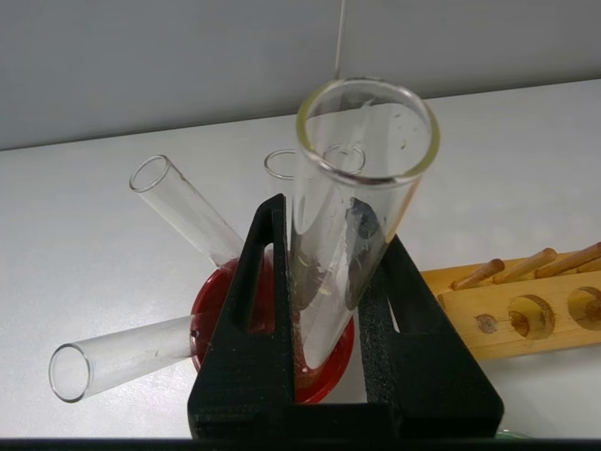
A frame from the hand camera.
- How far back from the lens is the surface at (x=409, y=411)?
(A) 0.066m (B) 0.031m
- (A) 0.066m
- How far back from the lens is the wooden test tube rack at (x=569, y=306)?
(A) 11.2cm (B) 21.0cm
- (B) 21.0cm
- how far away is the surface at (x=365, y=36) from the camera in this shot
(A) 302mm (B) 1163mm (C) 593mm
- (A) 302mm
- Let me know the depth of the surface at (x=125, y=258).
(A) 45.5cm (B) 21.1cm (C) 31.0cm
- (C) 31.0cm
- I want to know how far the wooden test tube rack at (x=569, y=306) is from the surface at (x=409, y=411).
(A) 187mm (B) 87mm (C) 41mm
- (A) 187mm
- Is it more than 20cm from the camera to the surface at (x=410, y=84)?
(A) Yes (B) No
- (A) Yes
